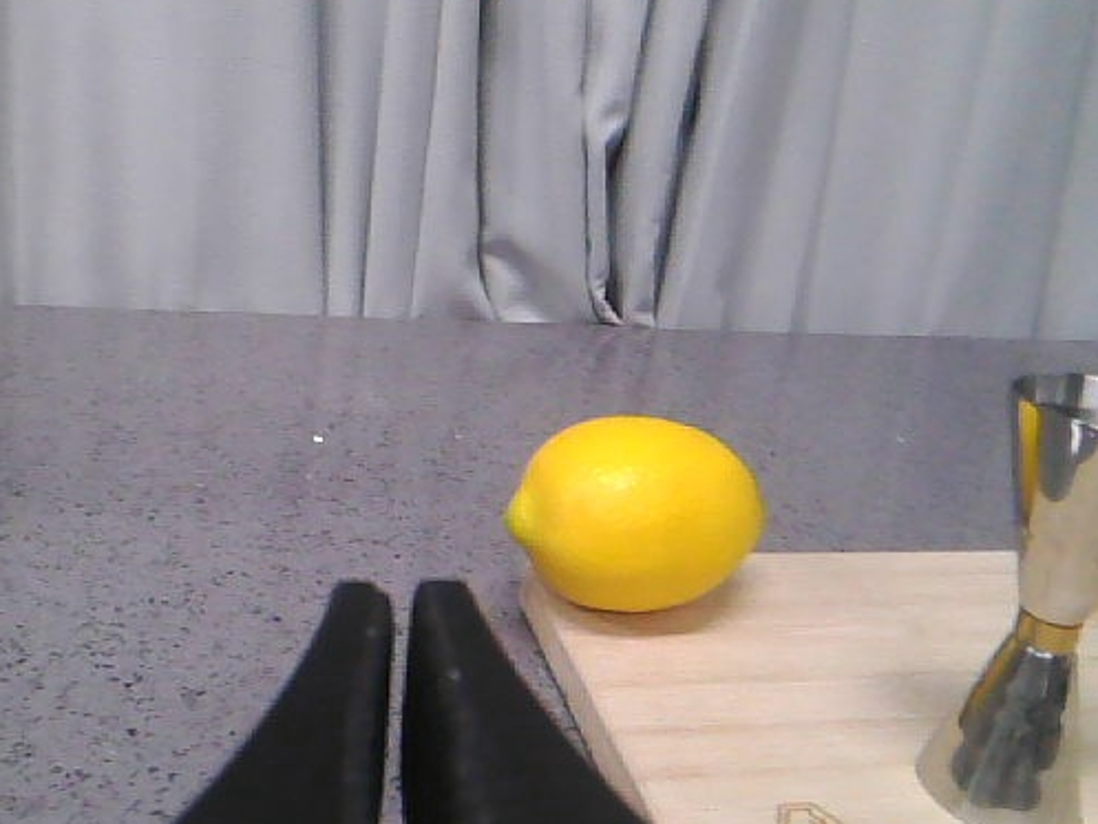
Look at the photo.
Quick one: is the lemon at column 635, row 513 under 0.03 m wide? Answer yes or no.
No
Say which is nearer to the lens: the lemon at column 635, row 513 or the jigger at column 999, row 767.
The jigger
